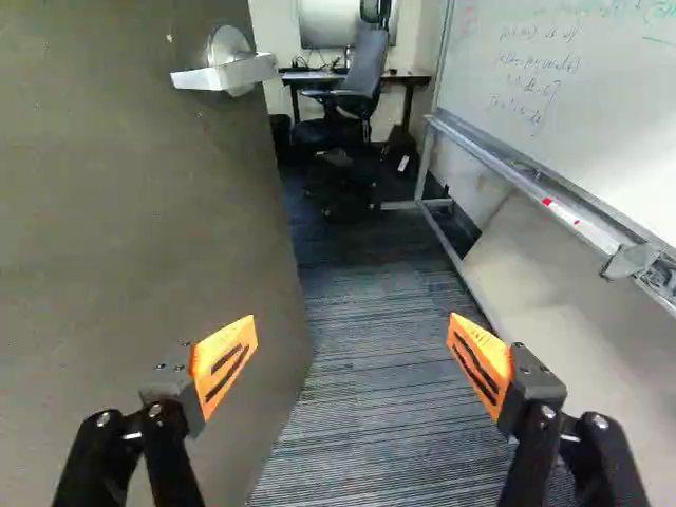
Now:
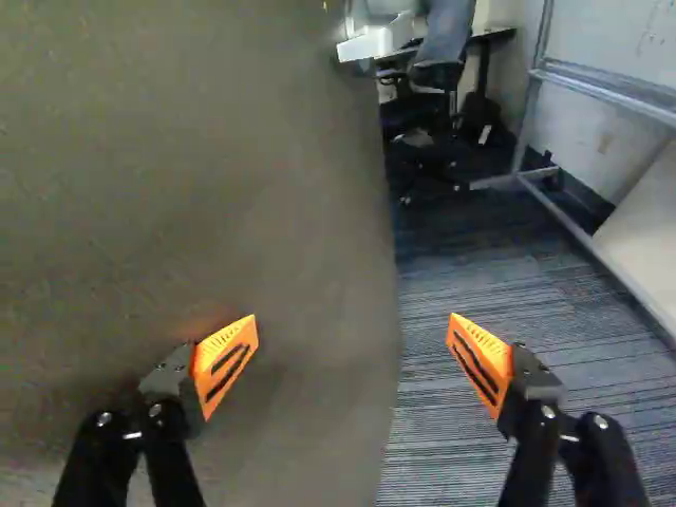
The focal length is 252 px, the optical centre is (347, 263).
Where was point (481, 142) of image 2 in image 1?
[400, 169]
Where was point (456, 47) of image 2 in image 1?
[372, 82]
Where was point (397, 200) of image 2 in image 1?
[318, 211]
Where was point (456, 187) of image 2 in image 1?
[371, 206]
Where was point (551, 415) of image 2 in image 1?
on the gripper
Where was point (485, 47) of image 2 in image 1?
[409, 87]
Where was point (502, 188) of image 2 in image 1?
[407, 211]
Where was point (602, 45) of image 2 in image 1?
[470, 104]
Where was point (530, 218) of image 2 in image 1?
[424, 239]
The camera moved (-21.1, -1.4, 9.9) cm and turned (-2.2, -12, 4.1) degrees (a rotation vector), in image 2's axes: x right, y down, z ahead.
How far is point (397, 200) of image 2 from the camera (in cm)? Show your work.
In image 1: (318, 211)
Lens distortion: small
Corrected for the turn = (318, 211) rotated by (2.2, 12, -4.1) degrees = (367, 201)
Disparity in x = 367 - 397 = -30 px
Pixels from centre = 367 - 347 = 20 px
Depth = (focal length * move right - pixels from centre * move ahead) / disparity = (252 * (-21.1) - 20 * 9.9) / (-30) = (-5317.2 - 198) / (-30) = -5515.2 / (-30) = 183.8 cm
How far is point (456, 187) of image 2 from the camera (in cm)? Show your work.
In image 1: (371, 206)
Lens distortion: small
Corrected for the turn = (371, 206) rotated by (2.2, 12, -4.1) degrees = (422, 189)
Disparity in x = 422 - 456 = -34 px
Pixels from centre = 422 - 347 = 75 px
Depth = (focal length * move right - pixels from centre * move ahead) / disparity = (252 * (-21.1) - 75 * 9.9) / (-34) = (-5317.2 - 742.5) / (-34) = -6059.7 / (-34) = 178.2 cm
